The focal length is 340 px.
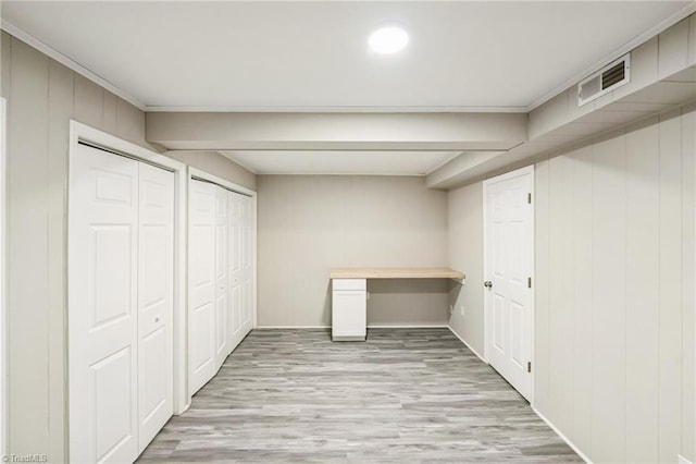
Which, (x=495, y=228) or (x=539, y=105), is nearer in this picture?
(x=539, y=105)

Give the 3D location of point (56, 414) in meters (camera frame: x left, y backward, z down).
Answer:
(1.33, -1.55, 0.83)

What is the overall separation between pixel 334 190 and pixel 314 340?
7.09ft

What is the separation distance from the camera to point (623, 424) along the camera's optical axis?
6.30 ft

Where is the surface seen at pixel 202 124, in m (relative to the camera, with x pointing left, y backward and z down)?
(0.98, -2.29, -0.72)

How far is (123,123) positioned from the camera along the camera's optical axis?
6.69ft

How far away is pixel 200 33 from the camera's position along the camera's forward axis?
139 centimetres

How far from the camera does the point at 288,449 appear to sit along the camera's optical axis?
234 cm

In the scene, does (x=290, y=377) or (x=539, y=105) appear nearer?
(x=539, y=105)

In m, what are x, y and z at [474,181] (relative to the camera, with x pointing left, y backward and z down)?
(-1.54, -4.14, -0.61)

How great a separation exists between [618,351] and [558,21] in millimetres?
1800

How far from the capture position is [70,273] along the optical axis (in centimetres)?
161

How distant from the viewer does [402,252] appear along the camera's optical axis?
5.20 meters

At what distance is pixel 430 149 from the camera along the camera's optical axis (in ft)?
8.25

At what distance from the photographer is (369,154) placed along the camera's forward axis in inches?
148

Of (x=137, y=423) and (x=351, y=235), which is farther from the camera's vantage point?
(x=351, y=235)

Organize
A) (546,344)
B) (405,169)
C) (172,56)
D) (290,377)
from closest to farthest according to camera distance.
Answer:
(172,56) → (546,344) → (290,377) → (405,169)

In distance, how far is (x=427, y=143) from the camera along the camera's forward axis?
2352 mm

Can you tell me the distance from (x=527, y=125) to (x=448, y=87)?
2.50ft

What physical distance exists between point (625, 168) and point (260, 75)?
2069 millimetres

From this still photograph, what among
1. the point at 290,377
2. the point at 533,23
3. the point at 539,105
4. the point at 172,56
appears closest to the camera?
the point at 533,23

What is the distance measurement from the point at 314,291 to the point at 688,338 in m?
4.13

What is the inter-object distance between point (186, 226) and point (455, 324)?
12.4ft
